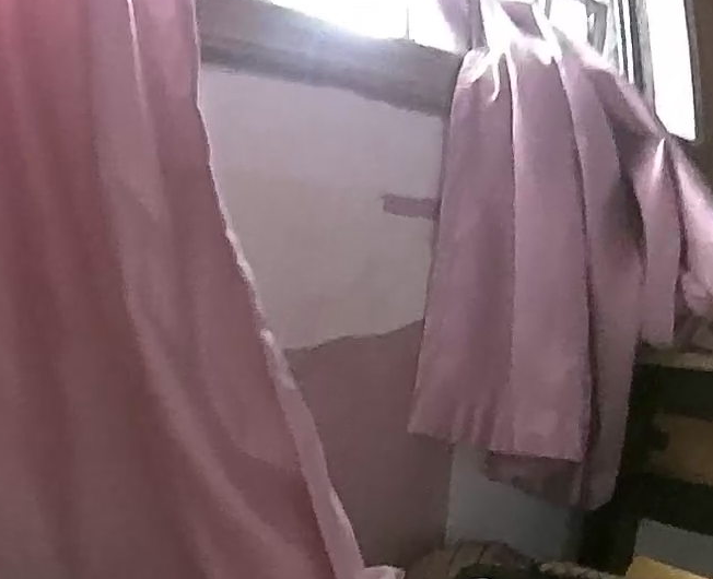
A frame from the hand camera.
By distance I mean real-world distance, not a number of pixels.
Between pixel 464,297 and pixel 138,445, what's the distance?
39.6 cm

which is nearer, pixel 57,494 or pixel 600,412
pixel 57,494

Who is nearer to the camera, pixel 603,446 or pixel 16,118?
pixel 16,118

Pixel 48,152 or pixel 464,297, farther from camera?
pixel 464,297

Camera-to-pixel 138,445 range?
50.4 cm

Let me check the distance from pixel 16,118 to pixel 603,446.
63.8 cm

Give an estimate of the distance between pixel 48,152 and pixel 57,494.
23.4 cm

